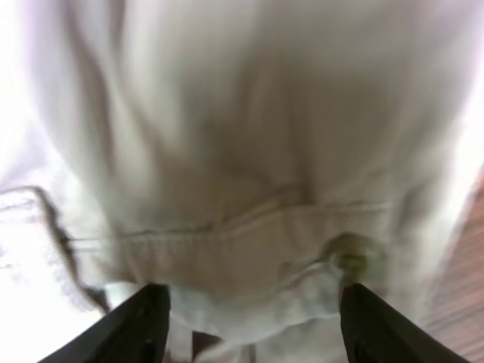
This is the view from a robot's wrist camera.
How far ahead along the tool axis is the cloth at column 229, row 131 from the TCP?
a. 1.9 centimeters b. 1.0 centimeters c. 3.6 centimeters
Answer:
c. 3.6 centimeters
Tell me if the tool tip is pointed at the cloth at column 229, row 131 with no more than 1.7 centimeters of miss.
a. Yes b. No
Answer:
b. No
